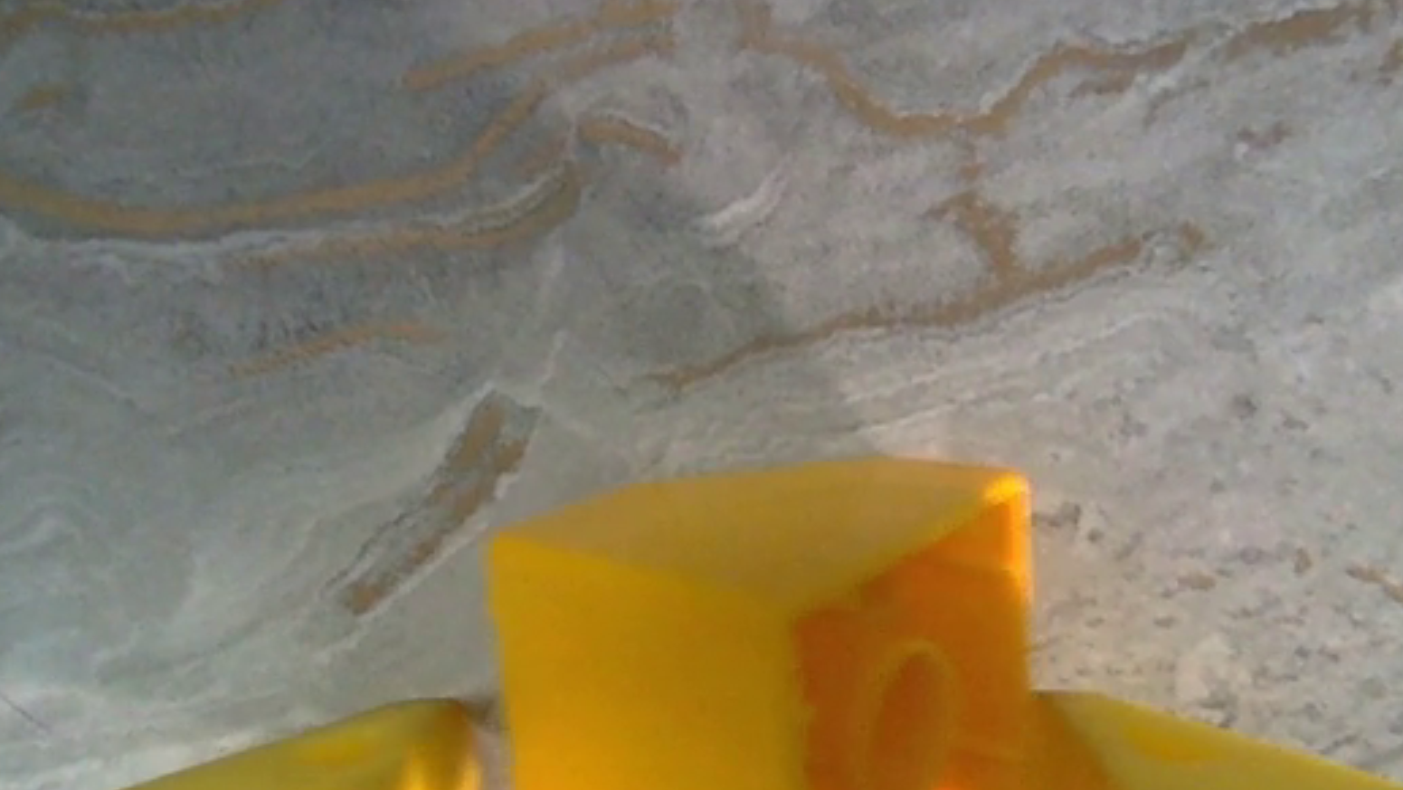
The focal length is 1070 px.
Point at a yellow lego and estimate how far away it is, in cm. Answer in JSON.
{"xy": [766, 666], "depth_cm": 6.3}
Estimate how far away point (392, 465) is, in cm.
9.2
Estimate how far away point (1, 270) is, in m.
0.089
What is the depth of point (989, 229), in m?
0.090
